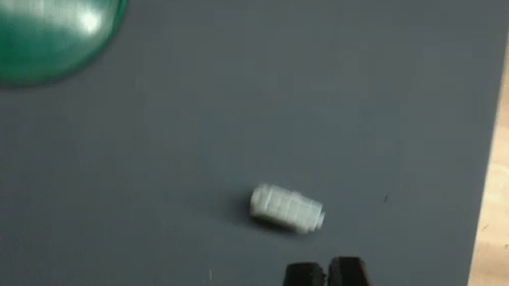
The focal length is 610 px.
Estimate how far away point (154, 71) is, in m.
0.256
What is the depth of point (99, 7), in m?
0.251
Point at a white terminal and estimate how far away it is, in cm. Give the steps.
Position in the image: (284, 207)
Opposite edges: (252, 196), (322, 221)
Size in the image = √((322 − 252)² + (221 − 196)²) = 74 px
Real size ≈ 3.0 cm
Distance = focal length × real size / size in the image = 610 × 3.0 / 74 = 24.7 cm
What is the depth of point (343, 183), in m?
0.271
